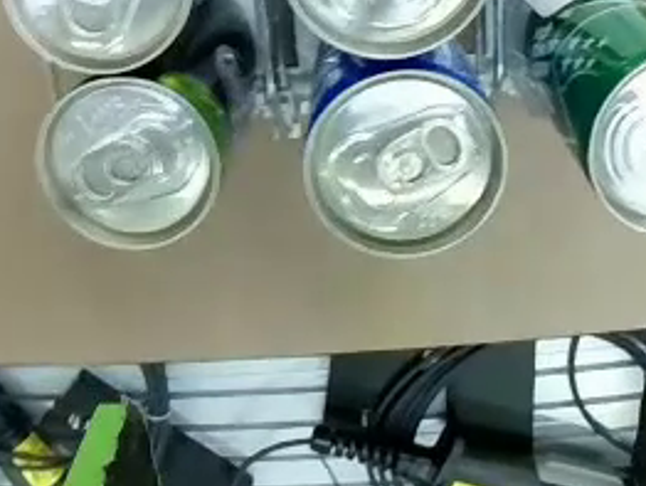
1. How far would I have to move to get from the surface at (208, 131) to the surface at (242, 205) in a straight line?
Roughly 150 mm
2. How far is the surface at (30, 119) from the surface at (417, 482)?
Roughly 364 mm
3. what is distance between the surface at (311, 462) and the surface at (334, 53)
Roughly 436 mm
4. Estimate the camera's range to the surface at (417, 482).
Roughly 593 mm
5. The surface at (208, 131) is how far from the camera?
Roughly 239 mm
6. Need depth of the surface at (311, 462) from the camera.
Roughly 639 mm
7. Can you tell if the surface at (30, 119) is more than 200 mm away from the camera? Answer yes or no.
Yes
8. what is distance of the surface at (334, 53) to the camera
Roughly 261 mm
